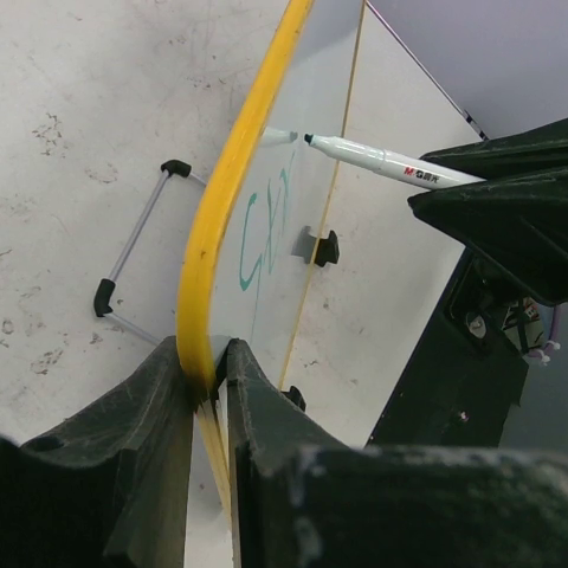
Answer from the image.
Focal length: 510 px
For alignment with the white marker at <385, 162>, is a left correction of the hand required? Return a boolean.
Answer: false
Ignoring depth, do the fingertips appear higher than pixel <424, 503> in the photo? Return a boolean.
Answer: true
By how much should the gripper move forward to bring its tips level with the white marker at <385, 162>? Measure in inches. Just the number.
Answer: 3
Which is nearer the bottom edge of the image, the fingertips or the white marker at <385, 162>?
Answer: the fingertips
